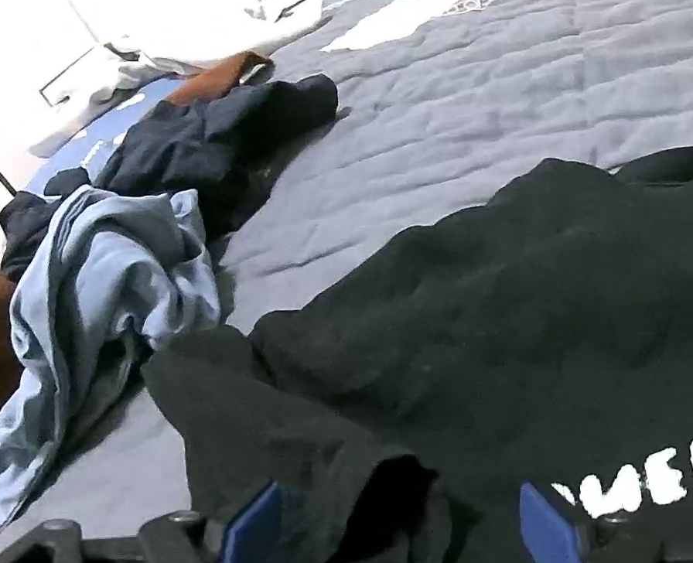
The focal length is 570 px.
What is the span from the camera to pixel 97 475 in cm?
32.0

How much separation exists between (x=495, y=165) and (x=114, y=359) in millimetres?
273

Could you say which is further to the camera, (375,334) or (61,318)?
(61,318)

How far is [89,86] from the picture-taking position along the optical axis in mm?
960

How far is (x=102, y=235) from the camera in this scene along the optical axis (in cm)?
33.1

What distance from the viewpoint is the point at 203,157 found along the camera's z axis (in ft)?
1.467

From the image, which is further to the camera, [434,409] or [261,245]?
[261,245]

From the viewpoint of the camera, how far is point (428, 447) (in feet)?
0.693

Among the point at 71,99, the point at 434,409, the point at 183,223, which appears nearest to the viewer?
the point at 434,409

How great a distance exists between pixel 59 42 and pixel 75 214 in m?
2.133

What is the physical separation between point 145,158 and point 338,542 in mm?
381

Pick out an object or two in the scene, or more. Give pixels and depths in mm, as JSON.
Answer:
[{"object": "light blue garment", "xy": [99, 291], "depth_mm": 326}]

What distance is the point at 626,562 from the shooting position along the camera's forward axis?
0.069m

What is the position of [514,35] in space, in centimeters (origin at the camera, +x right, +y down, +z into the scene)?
(15.4, -24.0, 50.2)

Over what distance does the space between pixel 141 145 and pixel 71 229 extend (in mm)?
154

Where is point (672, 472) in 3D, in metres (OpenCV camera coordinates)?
(0.106, 0.060, 0.158)

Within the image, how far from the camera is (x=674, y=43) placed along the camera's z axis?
36.7cm

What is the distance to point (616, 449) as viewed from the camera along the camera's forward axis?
0.174 metres
